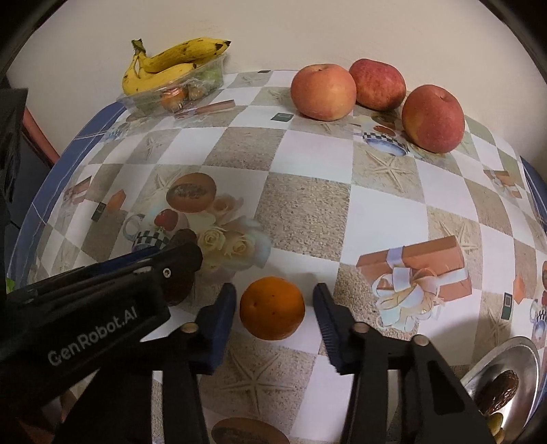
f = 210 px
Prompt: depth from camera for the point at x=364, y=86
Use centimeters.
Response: Around 18.4 centimeters.

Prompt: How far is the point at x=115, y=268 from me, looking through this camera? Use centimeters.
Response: About 10.5 centimeters from the camera.

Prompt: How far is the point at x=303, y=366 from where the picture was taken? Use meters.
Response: The camera is 0.109 meters from the point at x=303, y=366.

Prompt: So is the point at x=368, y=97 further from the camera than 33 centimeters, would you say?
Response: No.

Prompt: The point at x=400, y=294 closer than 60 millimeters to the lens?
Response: No.

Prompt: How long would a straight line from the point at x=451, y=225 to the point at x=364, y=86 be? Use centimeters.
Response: Somewhere around 18.2 centimeters.

